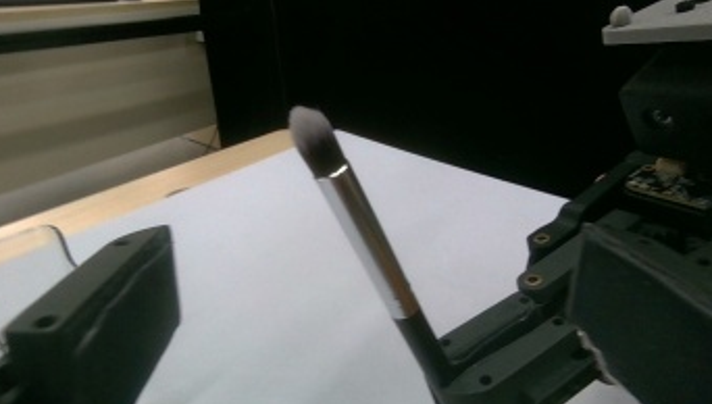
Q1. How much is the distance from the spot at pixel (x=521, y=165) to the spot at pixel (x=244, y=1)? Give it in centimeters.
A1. Looks like 90.5 centimeters.

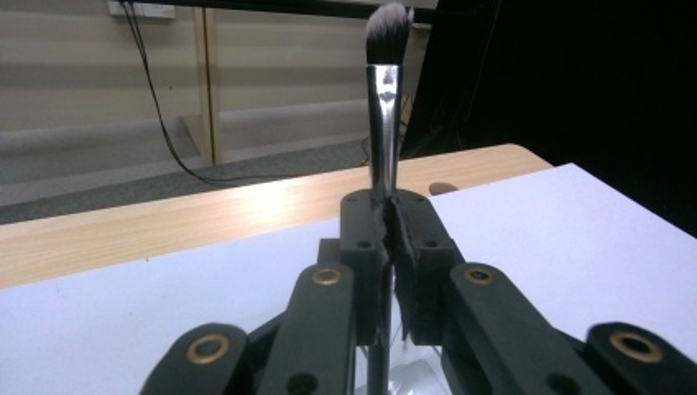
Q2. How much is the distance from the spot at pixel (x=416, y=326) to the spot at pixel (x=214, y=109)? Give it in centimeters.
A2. Looks like 143.0 centimeters.

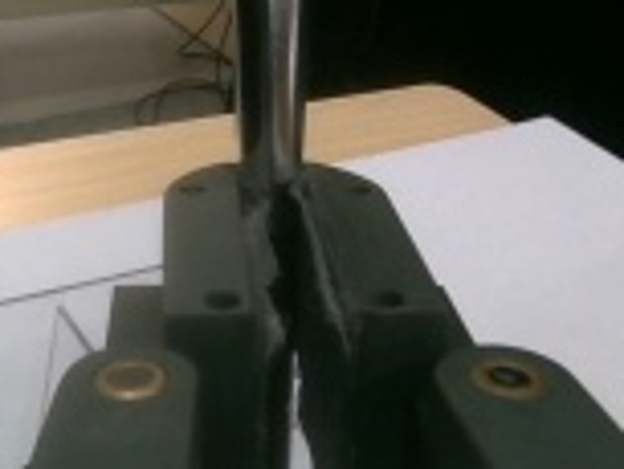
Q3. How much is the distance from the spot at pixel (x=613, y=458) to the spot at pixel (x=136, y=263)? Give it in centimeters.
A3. Looks like 37.2 centimeters.

